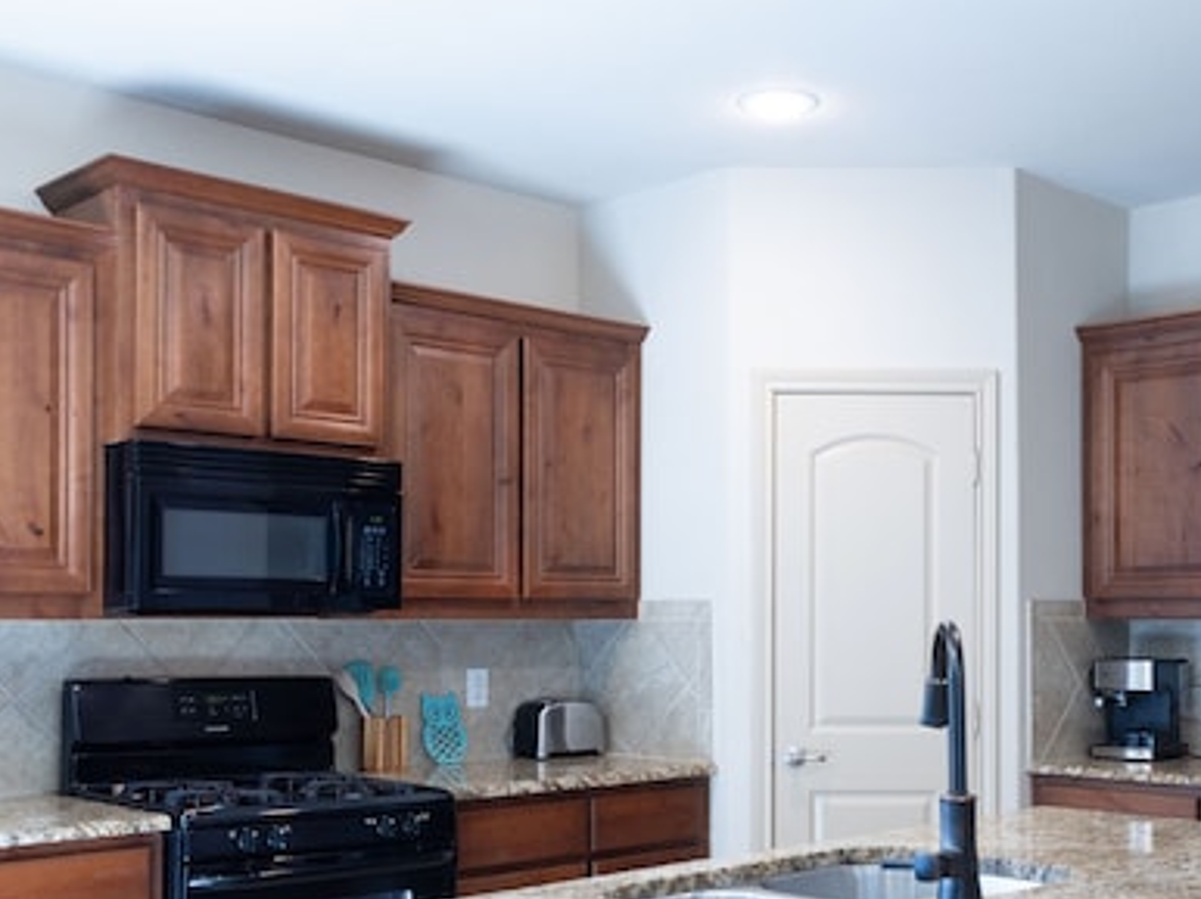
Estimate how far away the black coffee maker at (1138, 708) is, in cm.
456.2
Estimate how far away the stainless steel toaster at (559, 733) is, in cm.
459.0
